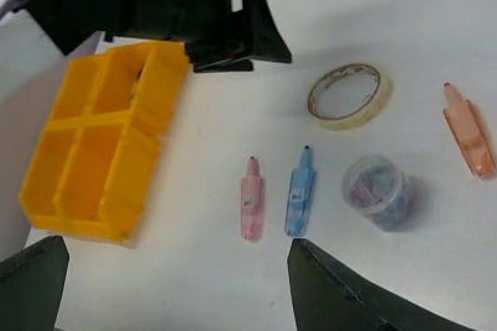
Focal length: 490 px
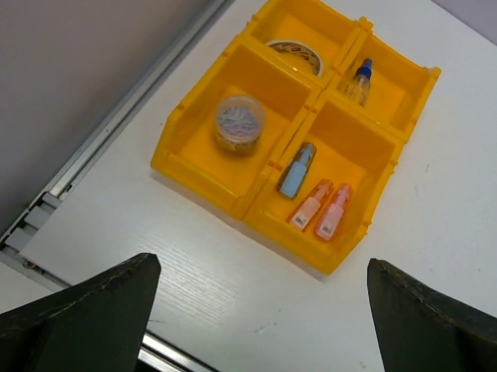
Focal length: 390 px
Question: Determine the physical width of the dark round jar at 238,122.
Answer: 5.7 centimetres

